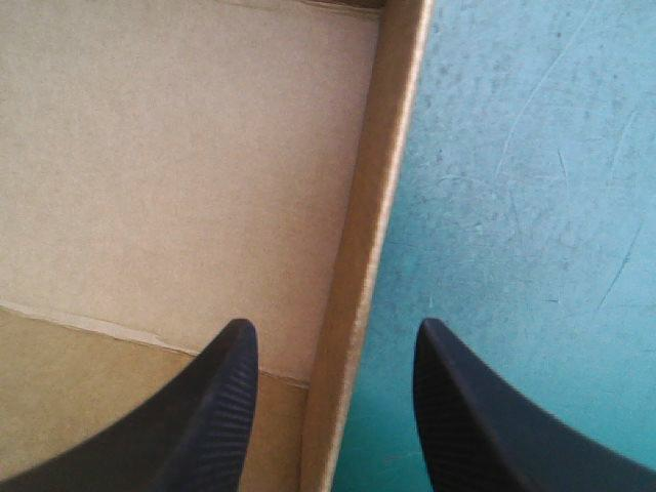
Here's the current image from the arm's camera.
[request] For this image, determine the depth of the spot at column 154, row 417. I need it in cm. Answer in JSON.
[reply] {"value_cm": 7.8}
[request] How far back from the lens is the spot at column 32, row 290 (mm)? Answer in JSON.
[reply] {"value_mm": 258}
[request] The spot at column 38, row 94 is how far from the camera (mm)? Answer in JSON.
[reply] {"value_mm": 248}
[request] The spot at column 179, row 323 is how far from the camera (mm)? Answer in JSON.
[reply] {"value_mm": 254}
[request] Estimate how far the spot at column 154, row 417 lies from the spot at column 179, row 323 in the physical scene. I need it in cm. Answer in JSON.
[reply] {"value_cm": 18.4}
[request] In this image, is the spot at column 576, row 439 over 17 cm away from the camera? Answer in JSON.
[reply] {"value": false}
